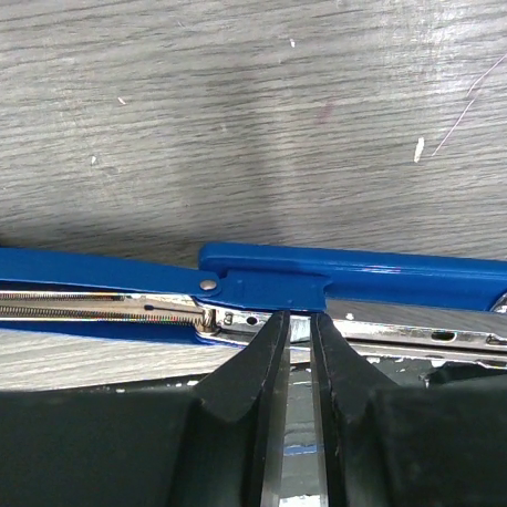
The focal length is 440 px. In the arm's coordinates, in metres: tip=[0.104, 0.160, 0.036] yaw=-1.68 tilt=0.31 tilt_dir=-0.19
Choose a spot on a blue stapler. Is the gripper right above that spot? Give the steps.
Blue stapler: pixel (465, 310)
Where the gripper would land: (299, 315)
Error right in the picture ≈ 0.064 m
Error up in the picture ≈ -0.008 m
Picture right, in the arm's axes = (cos(yaw), sin(yaw)) = (cos(-1.68), sin(-1.68)) = (-0.109, -0.994)
Picture up, in the arm's axes = (-sin(yaw), cos(yaw)) = (0.994, -0.109)
Move = error right * picture right + error up * picture up = 0.064 * (-0.109, -0.994) + (-0.008) * (0.994, -0.109) = (-0.015, -0.063) m
New position = tip + move = (0.104, 0.160) + (-0.015, -0.063) = (0.089, 0.097) m
Length of the move = sqrt((-0.015)^2 + (-0.063)^2) = 0.065 m
Lined up (within 0.02 m)? 0.065 >= 0.02, so no
